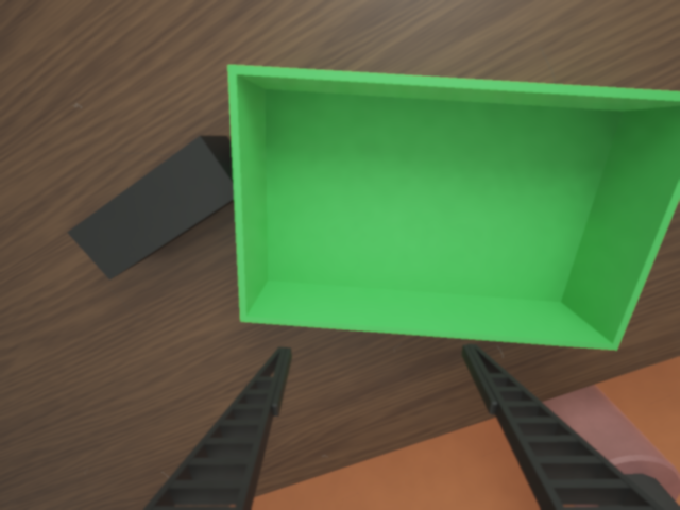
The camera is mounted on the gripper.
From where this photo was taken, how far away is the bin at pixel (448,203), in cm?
Roughly 22.9 cm.

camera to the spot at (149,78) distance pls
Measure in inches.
Roughly 8.4 in.

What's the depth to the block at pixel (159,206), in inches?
Roughly 7.8 in.

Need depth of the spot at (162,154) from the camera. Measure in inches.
Roughly 9.0 in.

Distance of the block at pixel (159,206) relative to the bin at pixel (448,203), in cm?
Roughly 18.6 cm.

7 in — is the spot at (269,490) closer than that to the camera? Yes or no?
No.

